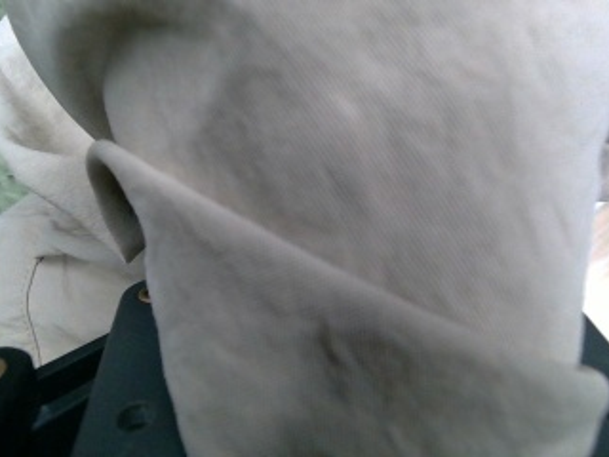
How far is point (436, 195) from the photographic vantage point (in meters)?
0.056

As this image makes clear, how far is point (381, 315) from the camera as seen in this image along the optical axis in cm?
5.4

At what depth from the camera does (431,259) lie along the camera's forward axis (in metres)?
0.056

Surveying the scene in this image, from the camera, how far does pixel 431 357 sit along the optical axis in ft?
0.174

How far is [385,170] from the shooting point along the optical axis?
0.056m

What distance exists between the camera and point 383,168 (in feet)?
0.184

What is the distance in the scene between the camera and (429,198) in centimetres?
5.6

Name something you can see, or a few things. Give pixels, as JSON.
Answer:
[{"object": "garment", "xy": [349, 191]}]

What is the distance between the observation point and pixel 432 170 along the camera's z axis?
0.184 ft
